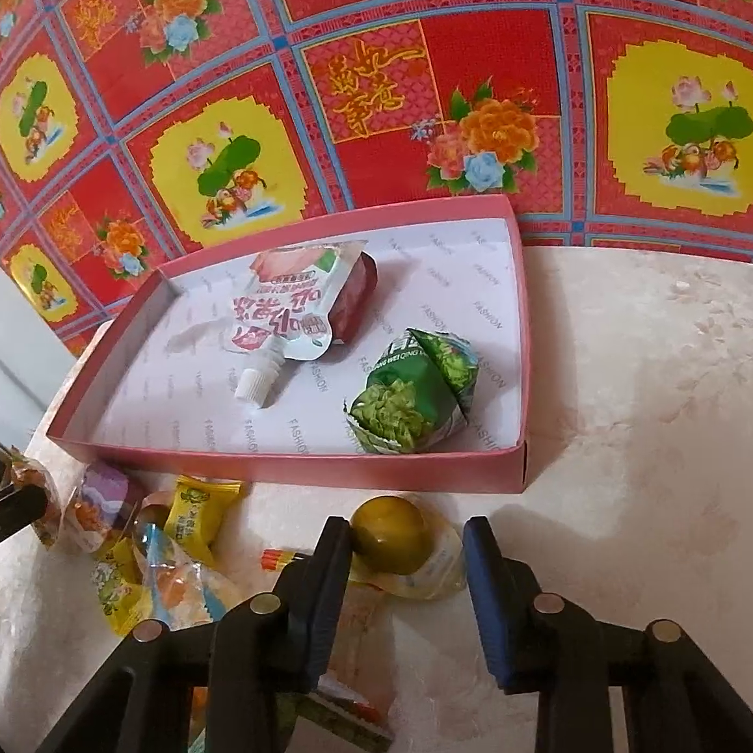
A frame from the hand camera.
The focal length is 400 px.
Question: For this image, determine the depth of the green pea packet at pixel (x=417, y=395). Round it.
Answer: approximately 13 centimetres

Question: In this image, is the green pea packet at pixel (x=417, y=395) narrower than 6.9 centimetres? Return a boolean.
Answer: true

